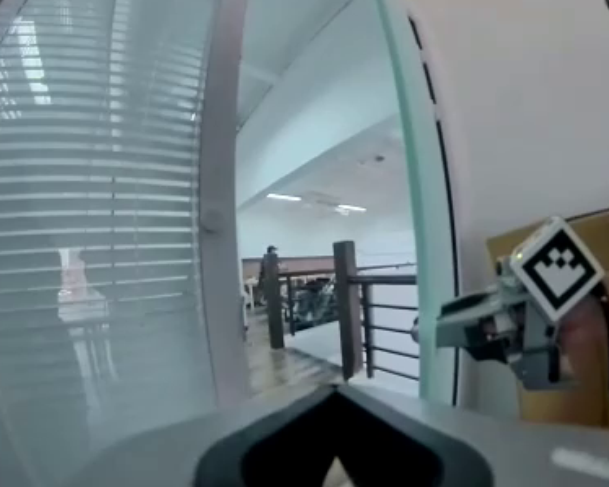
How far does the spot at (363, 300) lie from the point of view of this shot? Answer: 1733 millimetres
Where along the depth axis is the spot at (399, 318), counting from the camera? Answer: 1551 millimetres
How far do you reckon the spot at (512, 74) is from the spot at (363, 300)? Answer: 1591 millimetres
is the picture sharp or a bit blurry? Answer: a bit blurry and hazy
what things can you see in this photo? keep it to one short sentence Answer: there's a glass panel with blinds, a doorway, a railing, a person in the background, ceiling lights and a device with a black and white marker.
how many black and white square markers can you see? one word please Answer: one
